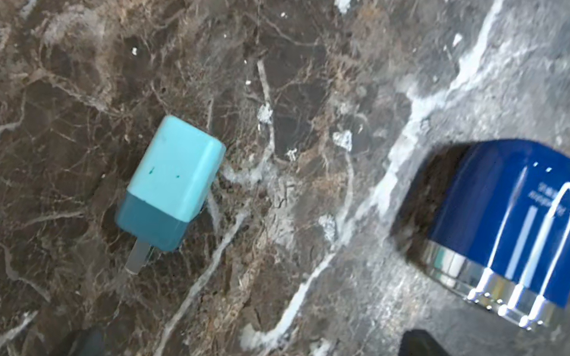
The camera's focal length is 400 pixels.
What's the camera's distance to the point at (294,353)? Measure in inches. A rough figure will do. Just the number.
8
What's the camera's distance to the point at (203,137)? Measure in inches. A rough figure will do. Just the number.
6
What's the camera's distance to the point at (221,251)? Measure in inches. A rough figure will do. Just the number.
8
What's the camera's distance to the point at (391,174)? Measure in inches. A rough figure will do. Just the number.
8
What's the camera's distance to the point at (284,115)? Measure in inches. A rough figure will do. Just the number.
8
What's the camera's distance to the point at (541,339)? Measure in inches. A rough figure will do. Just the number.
8
